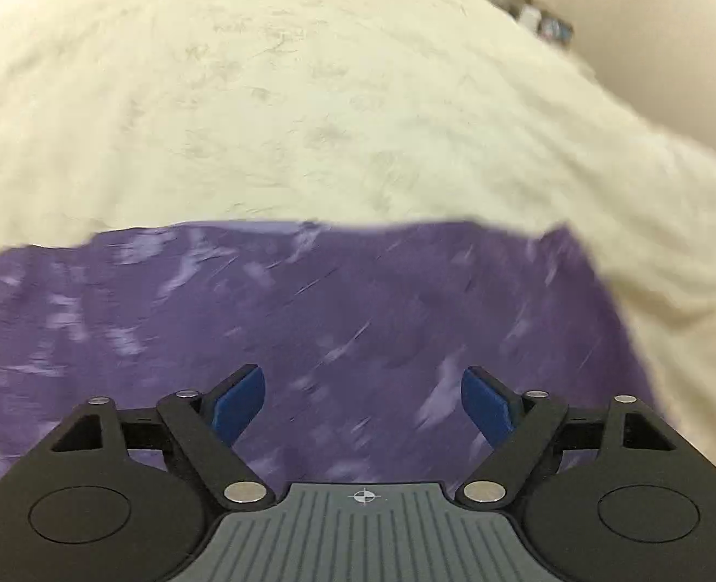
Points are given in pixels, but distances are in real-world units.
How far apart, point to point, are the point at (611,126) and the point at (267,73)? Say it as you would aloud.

fifty-two centimetres

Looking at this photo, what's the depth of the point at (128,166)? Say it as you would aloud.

twenty-six centimetres

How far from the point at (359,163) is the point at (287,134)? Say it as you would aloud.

seven centimetres

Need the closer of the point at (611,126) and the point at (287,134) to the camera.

the point at (287,134)

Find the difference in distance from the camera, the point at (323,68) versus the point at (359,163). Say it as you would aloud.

nine centimetres

